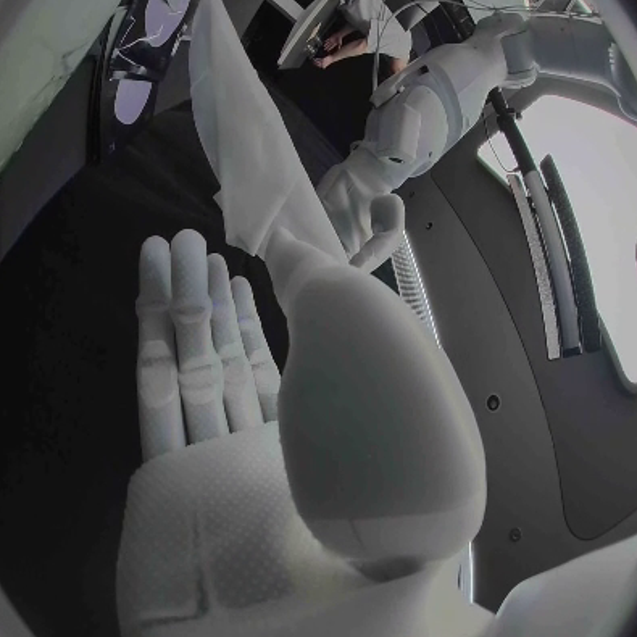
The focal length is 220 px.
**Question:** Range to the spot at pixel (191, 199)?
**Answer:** approximately 0.597 m

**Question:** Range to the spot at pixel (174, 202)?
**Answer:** approximately 0.544 m

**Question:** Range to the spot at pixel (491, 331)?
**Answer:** approximately 1.099 m

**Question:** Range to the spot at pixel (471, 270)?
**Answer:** approximately 1.323 m

